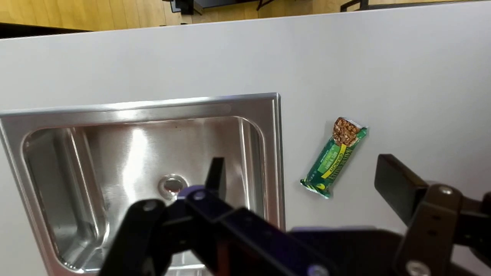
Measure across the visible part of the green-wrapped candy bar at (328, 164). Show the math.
Actual size ≈ 13.4 cm
Opposite edges: (313, 191), (354, 122)
Size in pixels = √((354 − 313)² + (191 − 122)²) = 80 px
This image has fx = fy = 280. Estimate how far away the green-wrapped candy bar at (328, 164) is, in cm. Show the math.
Depth = focal length × actual size / size in pixels = 280 × 13.4 / 80 = 46.9 cm
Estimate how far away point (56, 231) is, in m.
0.555
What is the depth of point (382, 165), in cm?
15.3
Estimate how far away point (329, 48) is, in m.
0.426
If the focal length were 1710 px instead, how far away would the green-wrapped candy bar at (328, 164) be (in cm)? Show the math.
Depth = focal length × actual size / size in pixels = 1710 × 13.4 / 80 = 286.4 cm
